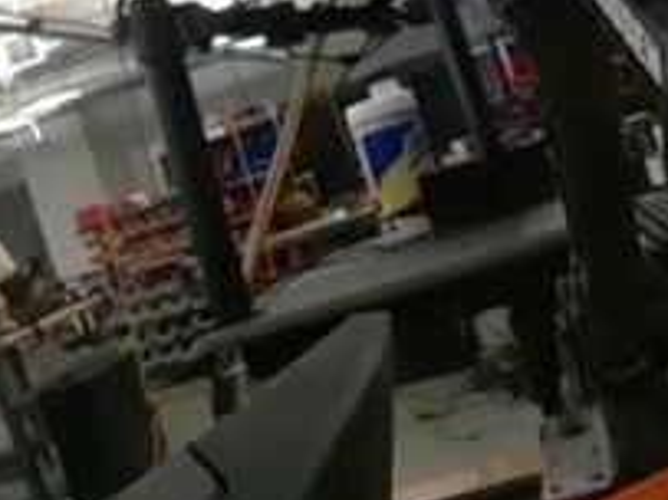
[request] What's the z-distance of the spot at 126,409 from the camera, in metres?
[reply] ~3.701 m
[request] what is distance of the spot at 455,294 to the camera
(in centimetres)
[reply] ~106.3 cm
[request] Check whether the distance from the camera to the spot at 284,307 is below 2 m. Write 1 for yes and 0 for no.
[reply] 1
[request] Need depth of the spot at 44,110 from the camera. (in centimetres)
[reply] ~460.5 cm
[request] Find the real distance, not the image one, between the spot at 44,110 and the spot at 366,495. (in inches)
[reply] ~185.8 in
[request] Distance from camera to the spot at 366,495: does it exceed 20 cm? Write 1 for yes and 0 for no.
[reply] 0
